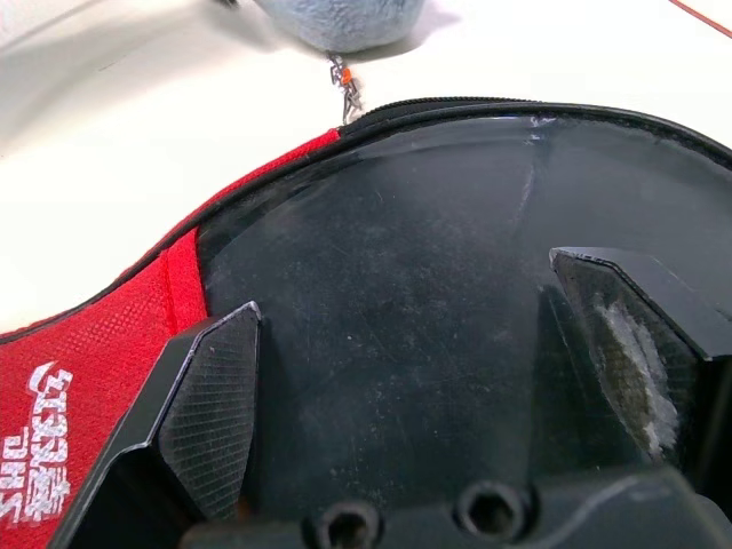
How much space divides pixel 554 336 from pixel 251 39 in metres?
0.176

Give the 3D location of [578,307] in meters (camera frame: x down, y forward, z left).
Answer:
(0.007, 0.091, -0.044)

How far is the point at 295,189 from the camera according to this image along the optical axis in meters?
0.128

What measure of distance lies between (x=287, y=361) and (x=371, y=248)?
0.115ft

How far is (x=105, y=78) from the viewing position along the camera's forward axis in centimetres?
19.0

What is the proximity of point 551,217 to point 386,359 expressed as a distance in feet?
0.189

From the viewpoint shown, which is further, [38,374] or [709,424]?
[38,374]

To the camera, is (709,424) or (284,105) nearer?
(709,424)

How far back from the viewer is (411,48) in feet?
0.578

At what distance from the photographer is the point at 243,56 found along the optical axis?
19.0 cm

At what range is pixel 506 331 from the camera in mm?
103

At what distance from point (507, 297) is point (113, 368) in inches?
3.55

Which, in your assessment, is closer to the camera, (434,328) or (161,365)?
(161,365)

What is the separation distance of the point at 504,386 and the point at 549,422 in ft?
0.036

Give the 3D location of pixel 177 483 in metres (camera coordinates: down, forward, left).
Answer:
(0.029, 0.062, 0.025)

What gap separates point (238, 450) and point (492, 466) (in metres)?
0.049

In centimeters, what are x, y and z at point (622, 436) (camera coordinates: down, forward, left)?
(3.2, 8.8, -5.2)

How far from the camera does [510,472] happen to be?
0.087 meters

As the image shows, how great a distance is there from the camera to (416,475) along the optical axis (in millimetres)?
89

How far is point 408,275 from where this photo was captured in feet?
0.366

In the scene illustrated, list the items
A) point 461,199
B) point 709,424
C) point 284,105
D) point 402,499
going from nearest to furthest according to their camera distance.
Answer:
point 709,424 < point 402,499 < point 461,199 < point 284,105

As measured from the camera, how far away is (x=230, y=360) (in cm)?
8.4

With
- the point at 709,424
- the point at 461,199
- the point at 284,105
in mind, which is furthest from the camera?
the point at 284,105
